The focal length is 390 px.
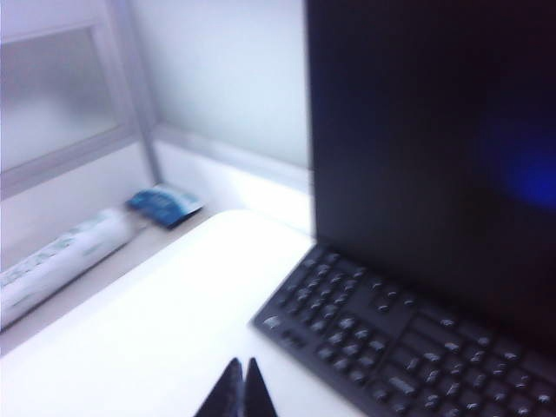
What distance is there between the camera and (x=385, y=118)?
31.6cm

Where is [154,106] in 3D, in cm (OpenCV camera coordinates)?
(-23.8, -18.7, 72.8)

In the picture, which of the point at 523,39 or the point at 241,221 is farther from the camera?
the point at 241,221

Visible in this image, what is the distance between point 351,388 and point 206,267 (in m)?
0.263

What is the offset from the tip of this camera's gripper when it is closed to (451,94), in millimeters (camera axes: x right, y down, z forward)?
(124, -123, 162)

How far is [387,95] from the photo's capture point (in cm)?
30.5

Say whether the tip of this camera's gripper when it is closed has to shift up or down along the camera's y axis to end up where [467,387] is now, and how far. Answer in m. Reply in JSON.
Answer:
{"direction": "down", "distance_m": 0.112}

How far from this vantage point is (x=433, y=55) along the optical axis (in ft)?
0.877

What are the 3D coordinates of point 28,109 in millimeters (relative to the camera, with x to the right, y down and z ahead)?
(-397, -154, 617)

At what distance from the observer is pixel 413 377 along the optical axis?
36.5 cm

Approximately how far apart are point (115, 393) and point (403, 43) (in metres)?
0.419

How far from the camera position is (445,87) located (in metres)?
0.273

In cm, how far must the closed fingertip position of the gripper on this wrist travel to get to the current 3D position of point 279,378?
32.5

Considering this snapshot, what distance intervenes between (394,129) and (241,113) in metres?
0.322

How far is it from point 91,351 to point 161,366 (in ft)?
0.289

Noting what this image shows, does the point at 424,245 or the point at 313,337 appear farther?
the point at 313,337

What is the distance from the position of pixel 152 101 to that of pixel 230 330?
46.1cm

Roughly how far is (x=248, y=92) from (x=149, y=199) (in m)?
0.323

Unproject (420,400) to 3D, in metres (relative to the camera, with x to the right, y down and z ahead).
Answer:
(0.121, 0.170, 0.351)

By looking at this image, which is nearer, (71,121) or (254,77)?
(254,77)

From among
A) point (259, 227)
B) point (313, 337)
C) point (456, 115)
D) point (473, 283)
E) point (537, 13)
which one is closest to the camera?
point (537, 13)

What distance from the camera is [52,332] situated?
0.477 meters

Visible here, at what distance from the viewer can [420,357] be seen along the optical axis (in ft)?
1.226

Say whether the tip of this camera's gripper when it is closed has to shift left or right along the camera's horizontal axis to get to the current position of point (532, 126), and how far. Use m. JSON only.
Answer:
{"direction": "right", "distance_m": 0.166}

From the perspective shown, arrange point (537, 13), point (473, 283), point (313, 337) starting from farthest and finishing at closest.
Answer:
point (313, 337) → point (473, 283) → point (537, 13)

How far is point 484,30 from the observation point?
240mm

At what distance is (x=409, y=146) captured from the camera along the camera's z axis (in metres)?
0.314
